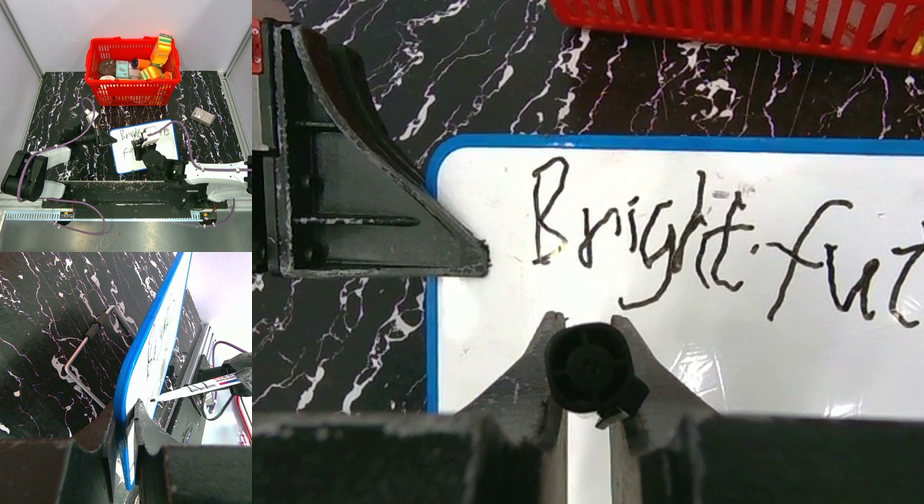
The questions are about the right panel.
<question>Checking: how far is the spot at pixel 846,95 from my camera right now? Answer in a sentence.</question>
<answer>In this image, the depth of the spot at pixel 846,95 is roughly 0.375 m.</answer>
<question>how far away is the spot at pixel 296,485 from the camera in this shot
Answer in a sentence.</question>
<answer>The estimated depth of the spot at pixel 296,485 from the camera is 0.032 m.</answer>
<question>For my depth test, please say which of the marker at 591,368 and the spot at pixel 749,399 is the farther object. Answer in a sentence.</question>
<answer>Of the pair the marker at 591,368 and the spot at pixel 749,399, the one farther out is the spot at pixel 749,399.</answer>
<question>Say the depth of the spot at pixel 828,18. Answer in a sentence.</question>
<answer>From where the picture was taken, the spot at pixel 828,18 is about 0.356 m away.</answer>
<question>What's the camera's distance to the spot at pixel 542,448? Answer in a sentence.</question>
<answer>The distance from the camera to the spot at pixel 542,448 is 0.062 m.</answer>
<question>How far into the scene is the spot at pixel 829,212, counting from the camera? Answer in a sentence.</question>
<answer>The spot at pixel 829,212 sits 0.189 m from the camera.</answer>
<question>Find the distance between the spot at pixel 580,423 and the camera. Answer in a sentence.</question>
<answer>The spot at pixel 580,423 appears at a camera distance of 0.229 m.</answer>
